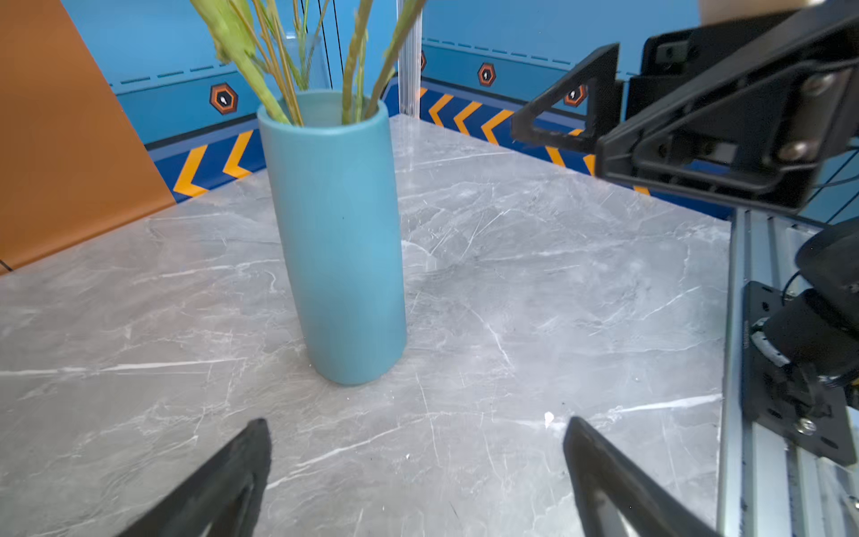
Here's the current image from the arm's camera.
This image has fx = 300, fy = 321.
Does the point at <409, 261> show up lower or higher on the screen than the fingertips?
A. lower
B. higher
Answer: B
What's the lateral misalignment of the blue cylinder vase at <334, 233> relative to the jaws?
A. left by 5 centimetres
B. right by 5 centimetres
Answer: A
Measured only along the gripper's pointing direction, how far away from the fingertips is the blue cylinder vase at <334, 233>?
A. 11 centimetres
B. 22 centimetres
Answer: A
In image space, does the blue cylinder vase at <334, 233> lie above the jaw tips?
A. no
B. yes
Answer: B
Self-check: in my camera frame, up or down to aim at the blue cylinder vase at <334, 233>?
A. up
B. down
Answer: A
